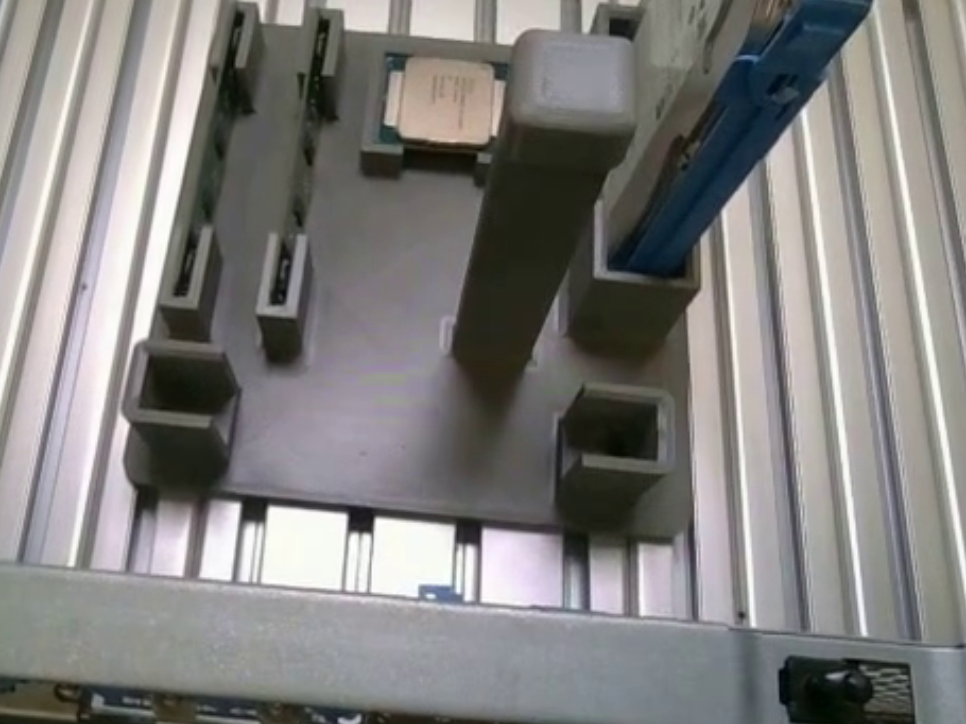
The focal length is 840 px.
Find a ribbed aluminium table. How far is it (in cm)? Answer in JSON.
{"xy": [882, 376], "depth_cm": 33.3}
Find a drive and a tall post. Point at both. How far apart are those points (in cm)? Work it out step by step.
Drive: at (714, 37), depth ≈ 23.5 cm
Tall post: at (542, 187), depth ≈ 21.6 cm
Offset across the image ≈ 7.3 cm
Depth offset = 23.5 - 21.6 = 1.9 cm
Straight-line distance = √(offset across the image² + depth offset²) = √(7.3² + 1.9²) = 7.5 cm
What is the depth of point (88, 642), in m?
0.121
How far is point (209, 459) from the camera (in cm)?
29.6
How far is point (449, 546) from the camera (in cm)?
30.3
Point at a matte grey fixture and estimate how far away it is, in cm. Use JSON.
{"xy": [374, 359], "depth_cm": 32.2}
